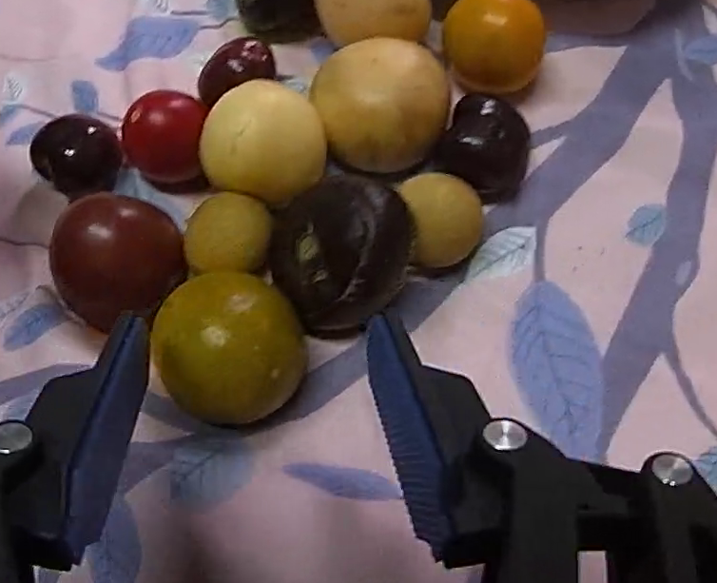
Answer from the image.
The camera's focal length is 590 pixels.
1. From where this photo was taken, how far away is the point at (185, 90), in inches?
8.0 in
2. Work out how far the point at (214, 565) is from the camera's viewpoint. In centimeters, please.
11.7 cm
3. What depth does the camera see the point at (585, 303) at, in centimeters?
16.6 cm
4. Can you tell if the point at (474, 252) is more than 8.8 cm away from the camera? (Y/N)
Y
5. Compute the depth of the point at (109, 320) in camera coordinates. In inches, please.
5.8 in
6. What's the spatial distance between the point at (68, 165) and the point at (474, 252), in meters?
0.133 m
